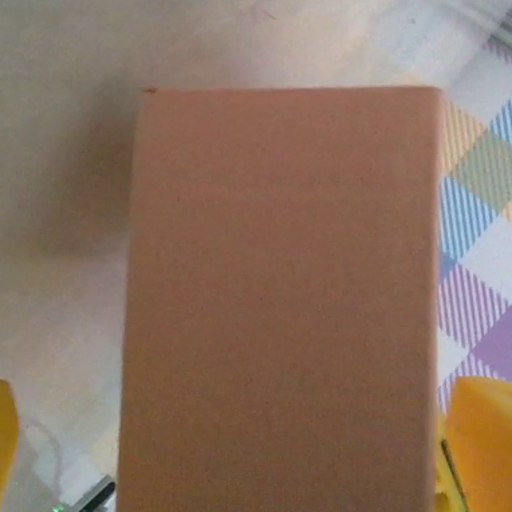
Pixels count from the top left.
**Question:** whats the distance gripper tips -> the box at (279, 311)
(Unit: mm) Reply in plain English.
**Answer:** The Euclidean distance from the gripper fingertips to the box at (279, 311) is 29 mm.

